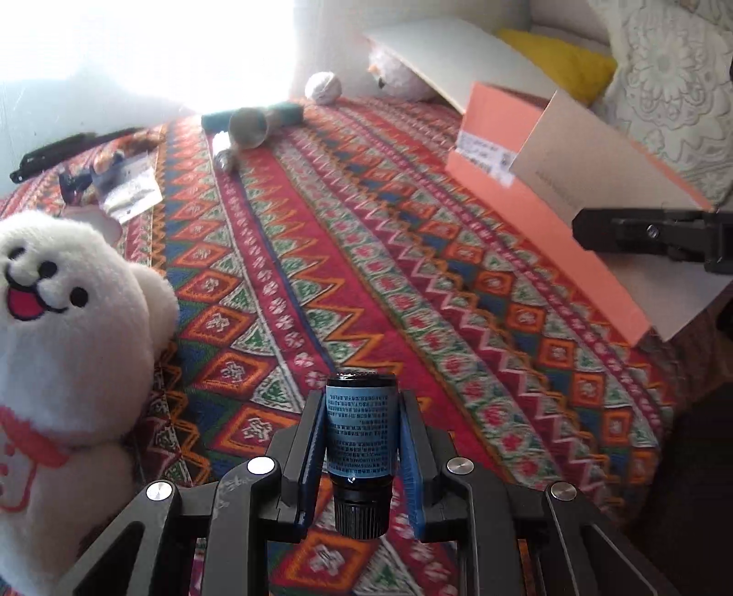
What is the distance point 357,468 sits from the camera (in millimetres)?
82

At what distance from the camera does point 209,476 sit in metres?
0.129

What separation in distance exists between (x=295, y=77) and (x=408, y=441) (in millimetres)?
815

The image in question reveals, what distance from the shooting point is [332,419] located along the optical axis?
88mm

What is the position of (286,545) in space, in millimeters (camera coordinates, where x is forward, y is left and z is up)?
(111, 43, -126)

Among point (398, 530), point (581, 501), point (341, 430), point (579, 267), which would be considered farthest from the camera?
point (579, 267)

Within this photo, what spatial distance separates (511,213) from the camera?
10.95 inches

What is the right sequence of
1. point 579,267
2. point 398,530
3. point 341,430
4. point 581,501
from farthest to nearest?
point 579,267 → point 398,530 → point 341,430 → point 581,501

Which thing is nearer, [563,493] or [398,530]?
[563,493]

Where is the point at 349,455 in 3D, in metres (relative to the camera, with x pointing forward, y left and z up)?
(0.084, 0.006, -0.048)

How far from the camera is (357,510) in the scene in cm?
8.0

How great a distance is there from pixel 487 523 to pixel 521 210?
11.62 inches

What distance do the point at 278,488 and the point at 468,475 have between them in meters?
0.049

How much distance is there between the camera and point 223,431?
149 millimetres

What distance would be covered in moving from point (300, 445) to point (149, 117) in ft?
2.592

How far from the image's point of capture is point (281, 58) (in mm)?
513

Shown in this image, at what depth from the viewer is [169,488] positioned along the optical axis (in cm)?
5.0

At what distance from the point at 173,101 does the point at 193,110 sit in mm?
61

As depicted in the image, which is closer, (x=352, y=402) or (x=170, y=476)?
(x=352, y=402)

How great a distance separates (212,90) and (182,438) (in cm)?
73.8

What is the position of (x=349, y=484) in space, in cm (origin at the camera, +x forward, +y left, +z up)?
(8.2, 0.6, -5.8)

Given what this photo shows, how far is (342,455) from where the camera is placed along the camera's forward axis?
8.4 cm
